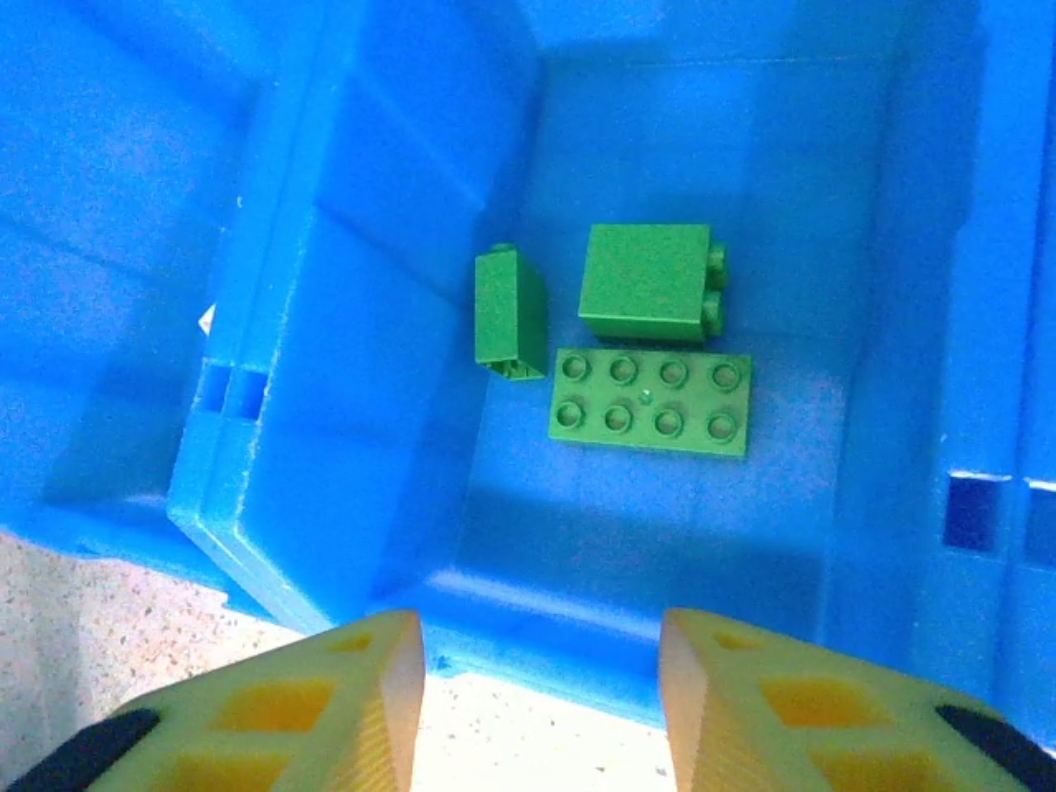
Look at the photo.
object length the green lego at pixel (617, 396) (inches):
2.4
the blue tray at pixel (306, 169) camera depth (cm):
15.3
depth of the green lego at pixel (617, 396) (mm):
210
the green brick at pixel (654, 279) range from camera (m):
0.200
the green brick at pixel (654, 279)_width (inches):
1.8
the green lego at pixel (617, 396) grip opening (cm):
3.1
